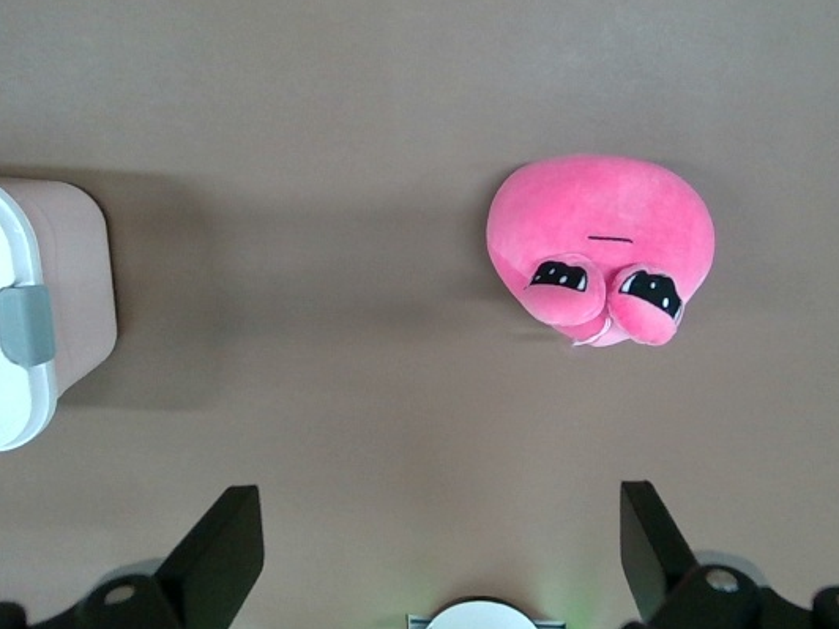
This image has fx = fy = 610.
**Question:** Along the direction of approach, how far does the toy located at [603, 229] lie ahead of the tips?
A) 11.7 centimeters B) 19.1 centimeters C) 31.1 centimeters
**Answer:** C) 31.1 centimeters

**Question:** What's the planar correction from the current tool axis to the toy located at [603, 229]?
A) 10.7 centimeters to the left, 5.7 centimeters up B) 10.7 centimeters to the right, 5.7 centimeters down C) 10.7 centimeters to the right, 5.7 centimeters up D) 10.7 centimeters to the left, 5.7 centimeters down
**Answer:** C) 10.7 centimeters to the right, 5.7 centimeters up

